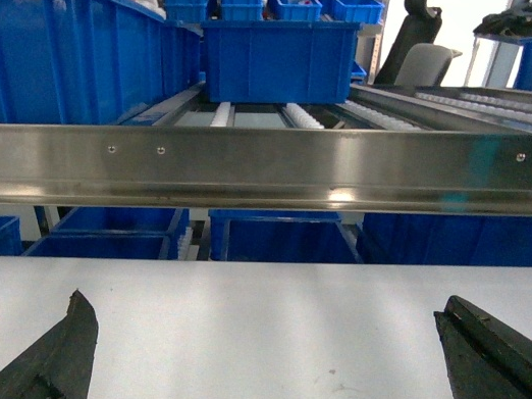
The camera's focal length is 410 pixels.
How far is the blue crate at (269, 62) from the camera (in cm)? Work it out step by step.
Real size ~ 31.1 cm
Opposite edges: (208, 62), (352, 62)
Apparent size = 352 - 208 = 144 px
Depth = focal length * real size / apparent size = 410 * 31.1 / 144 = 88.5 cm
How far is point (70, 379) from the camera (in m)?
0.084
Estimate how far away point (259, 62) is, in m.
0.887
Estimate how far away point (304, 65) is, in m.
0.889
